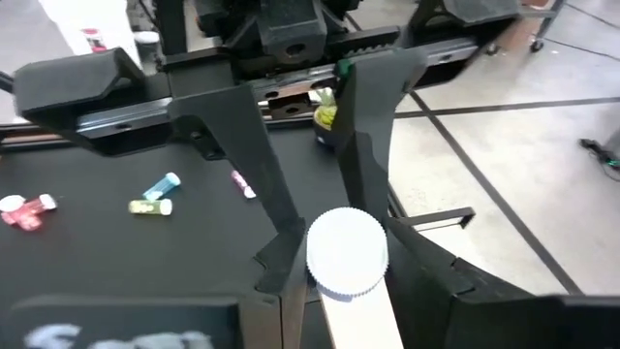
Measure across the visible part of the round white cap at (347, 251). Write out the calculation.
Physical span ~ 2.6 cm
Edge pixels: (347, 207), (347, 296)
Apparent span = 296 - 207 = 89 px
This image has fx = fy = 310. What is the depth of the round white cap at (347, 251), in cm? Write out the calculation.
Depth = focal length * physical span / apparent span = 310 * 2.6 / 89 = 9.1 cm
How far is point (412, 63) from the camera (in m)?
0.12
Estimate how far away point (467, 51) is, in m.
0.14
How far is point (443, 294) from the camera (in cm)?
6.1
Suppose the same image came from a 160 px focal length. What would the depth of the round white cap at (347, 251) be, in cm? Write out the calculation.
Depth = focal length * physical span / apparent span = 160 * 2.6 / 89 = 4.7 cm
